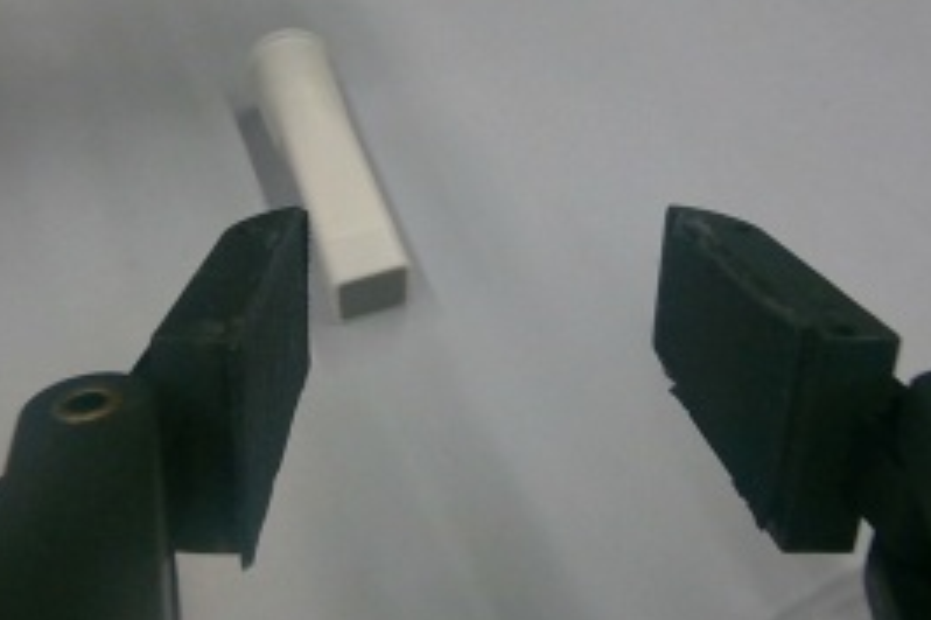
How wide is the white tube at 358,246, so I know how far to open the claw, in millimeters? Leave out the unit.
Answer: 18
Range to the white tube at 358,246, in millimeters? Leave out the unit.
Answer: 184
